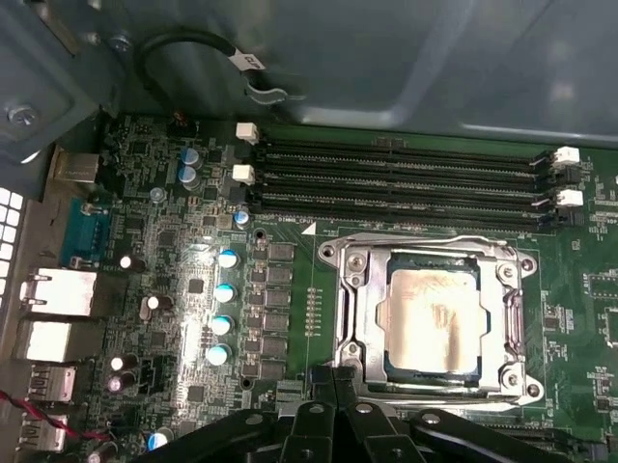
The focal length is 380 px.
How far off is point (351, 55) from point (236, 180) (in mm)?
74

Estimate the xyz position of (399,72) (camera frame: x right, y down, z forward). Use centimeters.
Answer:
(3.7, -6.5, 15.2)

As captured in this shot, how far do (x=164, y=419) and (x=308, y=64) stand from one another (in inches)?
6.26

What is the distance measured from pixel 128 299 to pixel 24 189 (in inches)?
2.37

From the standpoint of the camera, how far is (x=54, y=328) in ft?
0.462

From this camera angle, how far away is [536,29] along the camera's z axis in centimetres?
12.2

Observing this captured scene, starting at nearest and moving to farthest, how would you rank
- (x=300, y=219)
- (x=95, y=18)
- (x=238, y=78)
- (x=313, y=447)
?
(x=313, y=447) < (x=95, y=18) < (x=238, y=78) < (x=300, y=219)

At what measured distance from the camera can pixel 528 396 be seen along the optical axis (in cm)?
16.7

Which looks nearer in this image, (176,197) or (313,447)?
(313,447)

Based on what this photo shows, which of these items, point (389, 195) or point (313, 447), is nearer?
point (313, 447)

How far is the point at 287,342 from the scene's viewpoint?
6.65 inches

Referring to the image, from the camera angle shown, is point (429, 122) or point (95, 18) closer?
point (95, 18)

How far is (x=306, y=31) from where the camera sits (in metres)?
0.134

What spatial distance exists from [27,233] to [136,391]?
77 millimetres

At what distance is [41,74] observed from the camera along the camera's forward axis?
0.371ft

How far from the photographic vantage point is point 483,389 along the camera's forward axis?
0.162m

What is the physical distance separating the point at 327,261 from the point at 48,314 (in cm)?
11.3

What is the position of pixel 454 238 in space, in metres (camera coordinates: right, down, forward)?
(0.069, 0.001, 0.179)

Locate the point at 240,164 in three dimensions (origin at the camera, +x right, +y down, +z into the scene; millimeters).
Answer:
(-31, -34, 181)

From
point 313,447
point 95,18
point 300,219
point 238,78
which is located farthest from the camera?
point 300,219

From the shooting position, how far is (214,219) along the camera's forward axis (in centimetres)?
17.9

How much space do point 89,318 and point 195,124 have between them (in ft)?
0.330

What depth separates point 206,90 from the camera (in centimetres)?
16.7
